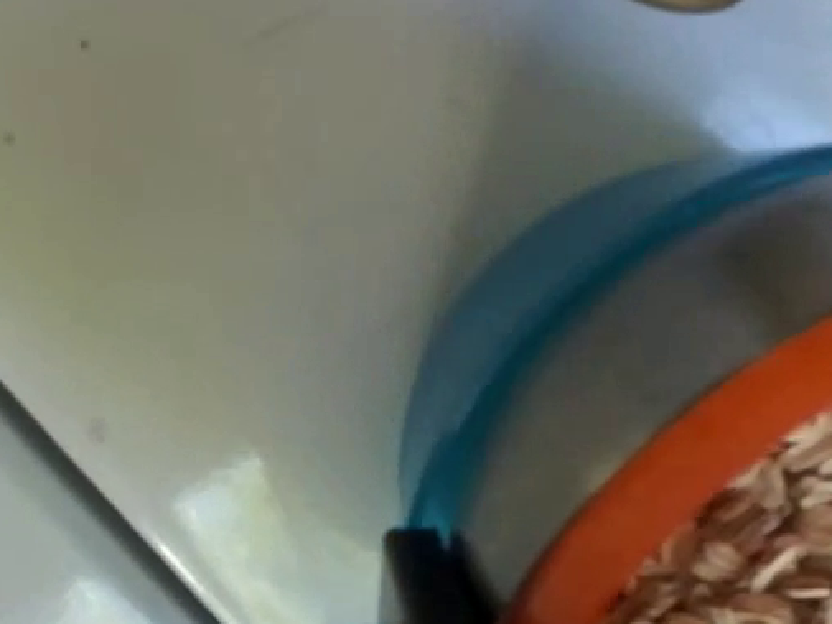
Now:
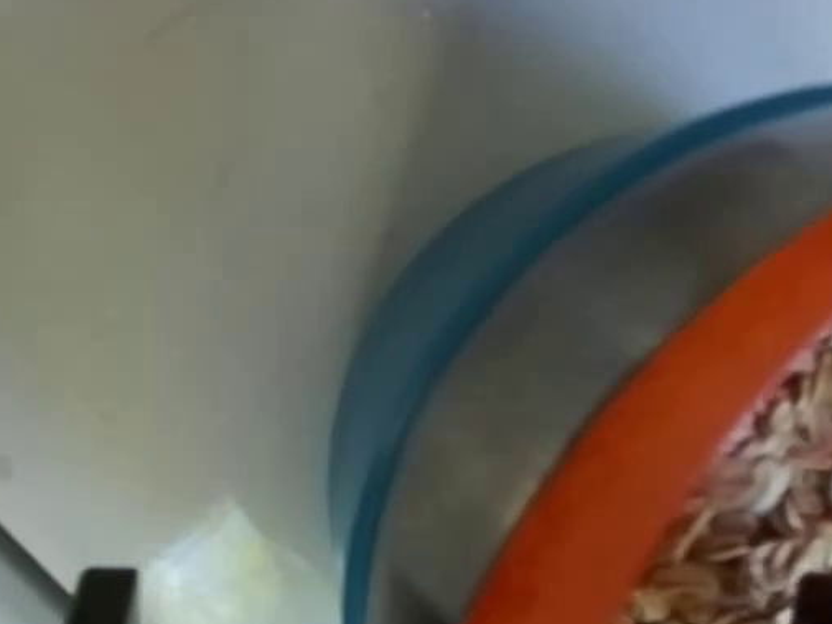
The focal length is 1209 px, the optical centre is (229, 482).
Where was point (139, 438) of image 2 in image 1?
[222, 411]
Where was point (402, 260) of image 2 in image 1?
[466, 257]
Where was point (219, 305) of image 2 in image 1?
[301, 293]
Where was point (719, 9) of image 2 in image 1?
[766, 36]
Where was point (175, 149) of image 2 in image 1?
[269, 152]
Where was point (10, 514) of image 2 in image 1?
[104, 475]
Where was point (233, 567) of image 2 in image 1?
[298, 529]
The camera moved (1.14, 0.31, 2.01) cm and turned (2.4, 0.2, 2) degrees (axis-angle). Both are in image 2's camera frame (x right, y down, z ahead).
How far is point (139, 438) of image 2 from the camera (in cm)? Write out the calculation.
Same point in image 1: (222, 411)
Lens distortion: small
With the camera's turn undone = (222, 411) rotated by (-2.4, -0.2, -2) degrees = (216, 462)
Parallax in x = 216 - 139 = 77 px
Pixels from centre = 216 - 229 = -13 px
Depth = (focal length · move right - pixels from centre · move ahead) / parallax = (1209 · 1.14 - (-13) · 2.01) / 77 = (1378.26 - (-26.13)) / 77 = 1404.39 / 77 = 18.2 cm
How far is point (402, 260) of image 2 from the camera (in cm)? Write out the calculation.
Same point in image 1: (466, 257)
Lens distortion: small
With the camera's turn undone = (466, 257) rotated by (-2.4, -0.2, -2) degrees = (453, 301)
Parallax in x = 453 - 402 = 51 px
Pixels from centre = 453 - 229 = 224 px
Depth = (focal length · move right - pixels from centre · move ahead) / parallax = (1209 · 1.14 - 224 · 2.01) / 51 = (1378.26 - 450.24) / 51 = 928.02 / 51 = 18.2 cm
